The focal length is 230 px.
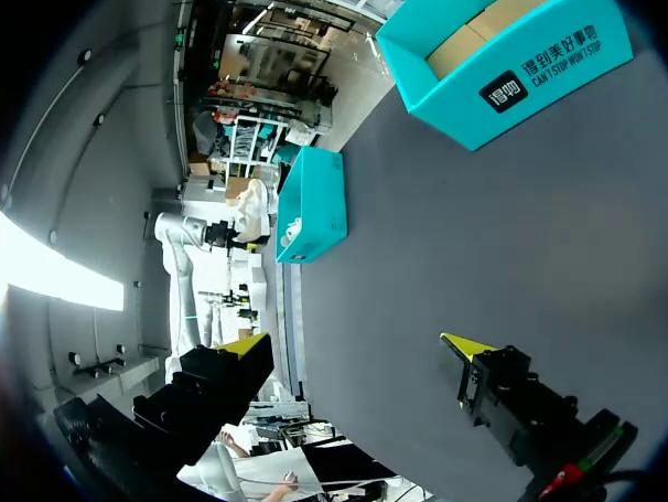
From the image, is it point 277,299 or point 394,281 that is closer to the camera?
point 394,281

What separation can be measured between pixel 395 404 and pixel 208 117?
3711mm

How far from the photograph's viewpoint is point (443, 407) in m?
0.300

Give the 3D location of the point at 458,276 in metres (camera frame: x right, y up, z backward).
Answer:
(0.189, -0.039, -0.318)

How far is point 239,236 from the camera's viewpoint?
76.9 centimetres

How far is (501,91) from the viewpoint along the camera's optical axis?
0.554ft

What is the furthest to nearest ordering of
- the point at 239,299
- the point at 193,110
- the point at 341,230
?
the point at 193,110 → the point at 239,299 → the point at 341,230

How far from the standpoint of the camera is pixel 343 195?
2.272ft

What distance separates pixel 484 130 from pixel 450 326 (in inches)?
11.92

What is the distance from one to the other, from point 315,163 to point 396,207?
337 mm

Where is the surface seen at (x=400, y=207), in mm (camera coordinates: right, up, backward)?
(136, 89, -456)

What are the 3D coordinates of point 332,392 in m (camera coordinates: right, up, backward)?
(-0.016, -0.496, -0.709)

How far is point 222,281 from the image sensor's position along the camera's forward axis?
448.2 cm

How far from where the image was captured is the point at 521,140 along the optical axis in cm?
21.1

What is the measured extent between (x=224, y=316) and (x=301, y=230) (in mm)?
4249

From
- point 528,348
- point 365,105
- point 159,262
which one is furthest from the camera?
point 159,262

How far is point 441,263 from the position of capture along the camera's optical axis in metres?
0.352

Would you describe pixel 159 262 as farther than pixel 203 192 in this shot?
No

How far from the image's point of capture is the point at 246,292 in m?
4.082

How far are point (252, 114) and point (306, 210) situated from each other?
312.6cm

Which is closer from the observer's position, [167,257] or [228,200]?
[167,257]

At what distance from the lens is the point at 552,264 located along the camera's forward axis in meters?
0.180

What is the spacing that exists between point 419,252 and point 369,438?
0.527 m
